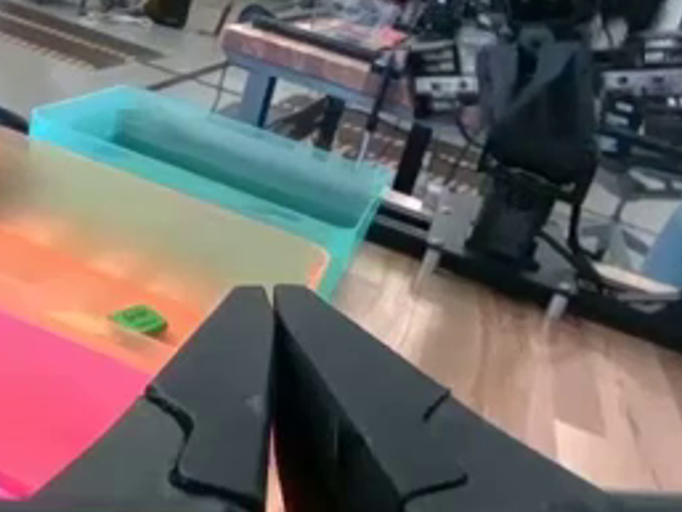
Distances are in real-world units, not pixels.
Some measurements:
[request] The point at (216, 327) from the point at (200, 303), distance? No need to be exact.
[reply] 18 inches
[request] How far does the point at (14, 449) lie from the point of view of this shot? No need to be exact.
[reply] 14 inches
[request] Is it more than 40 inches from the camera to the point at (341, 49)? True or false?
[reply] true
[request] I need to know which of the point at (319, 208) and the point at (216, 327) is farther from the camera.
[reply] the point at (319, 208)
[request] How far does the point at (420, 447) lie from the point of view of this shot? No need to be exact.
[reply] 3 inches
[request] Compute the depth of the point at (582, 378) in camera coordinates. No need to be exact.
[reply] 25 inches
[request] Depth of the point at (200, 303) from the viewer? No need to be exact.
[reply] 21 inches
